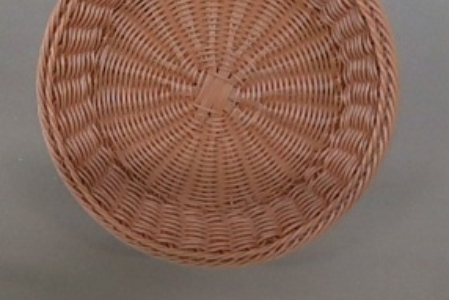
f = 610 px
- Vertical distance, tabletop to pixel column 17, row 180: 0.000 m
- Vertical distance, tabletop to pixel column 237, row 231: 0.032 m
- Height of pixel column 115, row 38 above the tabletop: 0.015 m
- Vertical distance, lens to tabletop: 0.554 m
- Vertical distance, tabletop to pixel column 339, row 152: 0.033 m
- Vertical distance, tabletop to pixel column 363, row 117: 0.043 m
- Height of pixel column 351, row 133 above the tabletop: 0.038 m
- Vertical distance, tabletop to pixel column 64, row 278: 0.000 m
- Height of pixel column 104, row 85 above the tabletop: 0.015 m
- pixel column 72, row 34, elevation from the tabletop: 0.045 m
